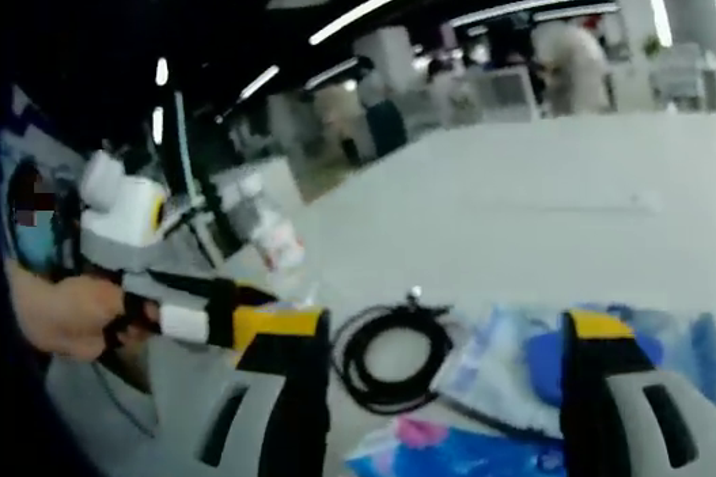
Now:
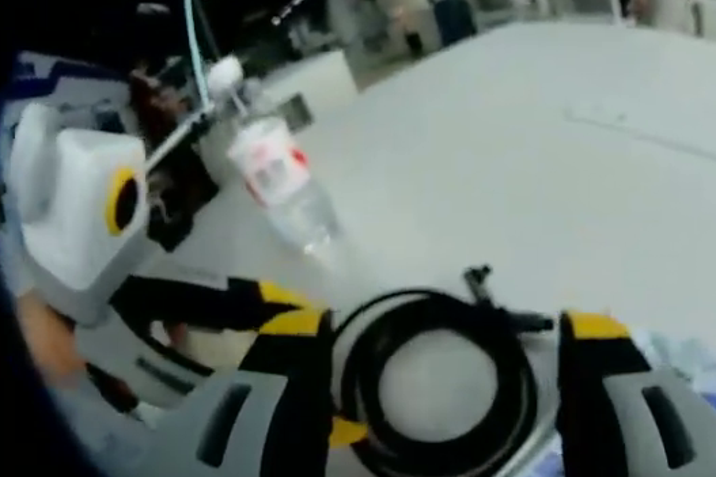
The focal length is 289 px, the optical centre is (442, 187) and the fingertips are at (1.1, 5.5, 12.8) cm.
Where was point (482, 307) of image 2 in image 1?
[418, 312]
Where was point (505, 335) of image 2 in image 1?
[432, 323]
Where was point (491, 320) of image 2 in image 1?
[423, 317]
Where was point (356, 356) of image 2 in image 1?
[348, 351]
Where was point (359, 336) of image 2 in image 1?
[347, 344]
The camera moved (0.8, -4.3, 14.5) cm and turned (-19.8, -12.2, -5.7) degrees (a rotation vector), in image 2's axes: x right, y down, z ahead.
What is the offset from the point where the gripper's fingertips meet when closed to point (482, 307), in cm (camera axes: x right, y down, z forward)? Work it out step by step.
Same point in image 1: (418, 312)
Lens distortion: small
With the camera's turn undone = (418, 312) rotated by (19.8, 12.2, 5.7) degrees = (473, 205)
Disparity in y = 205 - 307 = -102 px
Pixels from centre = 205 - 187 = 18 px
Depth = (focal length * move down - pixels from centre * move ahead) / disparity = (289 * (-4.3) - 18 * 14.5) / (-102) = (-1242.7 - 261) / (-102) = -1503.7 / (-102) = 14.7 cm
Right of the camera ≈ 2.2 cm
Down from the camera ≈ 6.6 cm
Offset = (right, down, depth) - fingertips = (2.2, 6.6, 14.7) - (1.1, 5.5, 12.8) = (1.1, 1.1, 1.9) cm
Would closing now pinch that exact spot? no
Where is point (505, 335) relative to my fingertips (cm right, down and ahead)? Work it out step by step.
Same point in image 1: (432, 323)
Lens distortion: large, but it mostly cancels out here
With the camera's turn undone = (432, 323) rotated by (19.8, 12.2, 5.7) degrees = (485, 216)
Disparity in y = 216 - 335 = -119 px
Pixels from centre = 216 - 187 = 29 px
Depth = (focal length * move down - pixels from centre * move ahead) / disparity = (289 * (-4.3) - 29 * 14.5) / (-119) = (-1242.7 - 420.5) / (-119) = -1663.2 / (-119) = 14.0 cm
Right of the camera ≈ 3.4 cm
Down from the camera ≈ 8.2 cm
Offset = (right, down, depth) - fingertips = (3.4, 8.2, 14.0) - (1.1, 5.5, 12.8) = (2.3, 2.7, 1.2) cm
Would closing now pinch that exact spot? no
